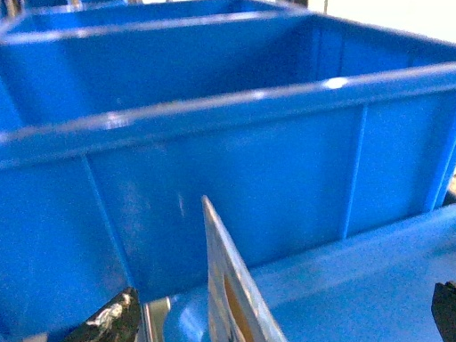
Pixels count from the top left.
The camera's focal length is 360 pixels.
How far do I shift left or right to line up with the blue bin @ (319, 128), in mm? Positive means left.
-33

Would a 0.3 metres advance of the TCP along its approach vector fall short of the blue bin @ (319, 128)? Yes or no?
No.

